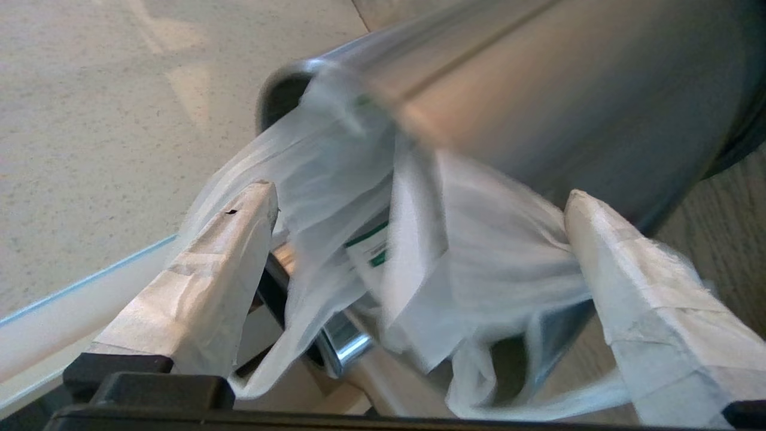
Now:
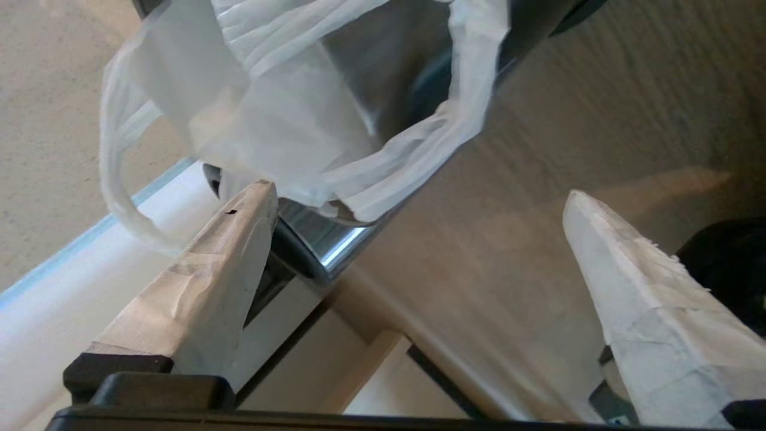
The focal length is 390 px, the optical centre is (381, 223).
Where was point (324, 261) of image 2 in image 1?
[340, 354]
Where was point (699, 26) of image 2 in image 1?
out of view
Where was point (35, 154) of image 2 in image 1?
[65, 182]
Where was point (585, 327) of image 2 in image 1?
out of view
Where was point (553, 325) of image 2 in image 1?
out of view
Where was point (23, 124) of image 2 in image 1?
[62, 148]
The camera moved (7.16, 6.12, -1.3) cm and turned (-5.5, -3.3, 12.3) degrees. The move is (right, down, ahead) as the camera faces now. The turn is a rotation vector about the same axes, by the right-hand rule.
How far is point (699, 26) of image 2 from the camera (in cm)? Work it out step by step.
Match in image 1: out of view, so can't triangulate
Depth by eye ≈ 33.4 cm
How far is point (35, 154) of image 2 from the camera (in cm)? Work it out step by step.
Match in image 1: (65, 182)
Lens distortion: small
With the camera's turn undone = (65, 182) rotated by (5.5, 3.3, -12.3) degrees = (93, 210)
Parallax in x = 93 − 35 = 58 px
Pixels from centre = 93 − 381 = -288 px
Depth = (focal length × move right − pixels from centre × move ahead) / parallax = (390 × 7.16 − (-288) × (-1.3)) / 58 = (2792.4 − 374.4) / 58 = 2418 / 58 = 41.7 cm
